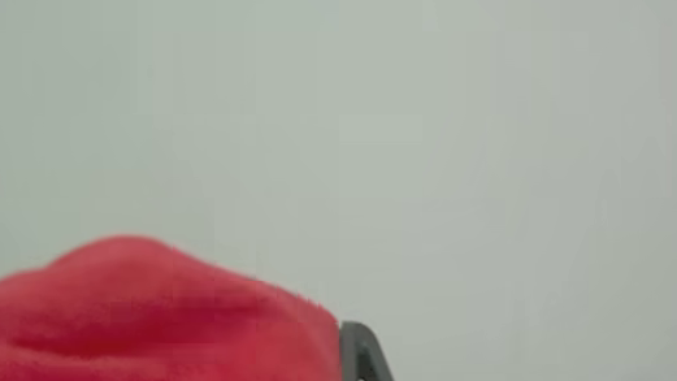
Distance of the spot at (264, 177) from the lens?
58.5 cm
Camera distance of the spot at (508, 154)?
52.6 cm
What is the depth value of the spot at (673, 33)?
48.8 cm
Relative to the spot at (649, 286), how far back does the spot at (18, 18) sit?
14.3 cm
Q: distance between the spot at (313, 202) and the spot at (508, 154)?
17.3 cm
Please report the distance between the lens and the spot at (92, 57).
62.4 cm
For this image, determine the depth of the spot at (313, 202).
57.4 cm
